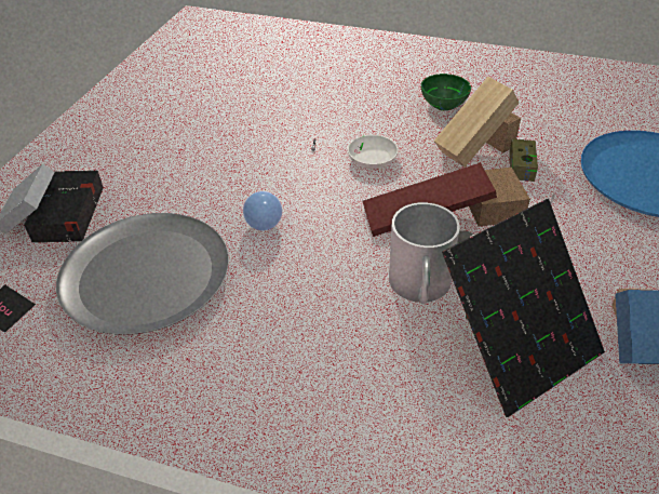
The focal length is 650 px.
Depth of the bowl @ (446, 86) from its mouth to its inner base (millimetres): 37 mm
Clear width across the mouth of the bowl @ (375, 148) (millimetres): 81 mm
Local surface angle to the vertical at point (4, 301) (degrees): 70°
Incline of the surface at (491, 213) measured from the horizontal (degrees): 90°
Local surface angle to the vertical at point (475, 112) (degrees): 54°
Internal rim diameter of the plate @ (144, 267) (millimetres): 228 mm
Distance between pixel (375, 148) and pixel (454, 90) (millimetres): 231 mm
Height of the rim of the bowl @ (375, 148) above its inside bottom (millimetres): 18 mm
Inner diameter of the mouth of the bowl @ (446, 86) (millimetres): 87 mm
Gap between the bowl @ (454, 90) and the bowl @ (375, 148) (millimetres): 133 mm
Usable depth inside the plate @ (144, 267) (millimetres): 14 mm
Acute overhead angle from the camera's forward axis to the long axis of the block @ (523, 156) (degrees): 11°
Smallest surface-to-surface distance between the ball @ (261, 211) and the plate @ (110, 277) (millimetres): 43 mm
